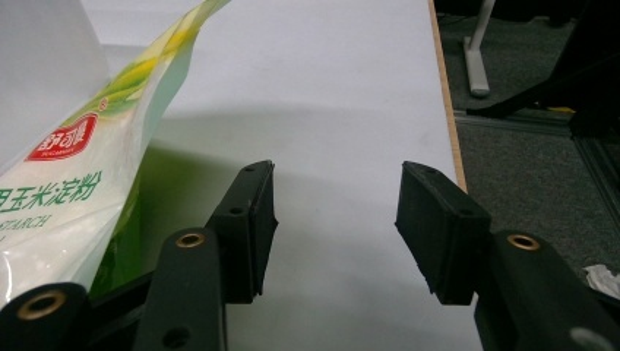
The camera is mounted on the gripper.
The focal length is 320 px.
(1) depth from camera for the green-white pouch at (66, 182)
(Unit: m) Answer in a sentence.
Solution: The green-white pouch at (66, 182) appears at a camera distance of 0.108 m.
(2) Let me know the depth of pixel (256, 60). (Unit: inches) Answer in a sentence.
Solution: The z-distance from the camera to pixel (256, 60) is 9.8 in.
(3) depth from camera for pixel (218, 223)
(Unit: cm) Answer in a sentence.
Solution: The z-distance from the camera to pixel (218, 223) is 7.2 cm.
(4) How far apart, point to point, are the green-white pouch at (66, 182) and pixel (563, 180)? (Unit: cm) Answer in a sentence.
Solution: The distance of the green-white pouch at (66, 182) from pixel (563, 180) is about 122.0 cm.
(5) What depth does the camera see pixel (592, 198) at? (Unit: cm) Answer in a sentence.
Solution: Along the camera's viewing axis, pixel (592, 198) is 92.0 cm out.
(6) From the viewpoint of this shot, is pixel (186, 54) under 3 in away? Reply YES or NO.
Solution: NO
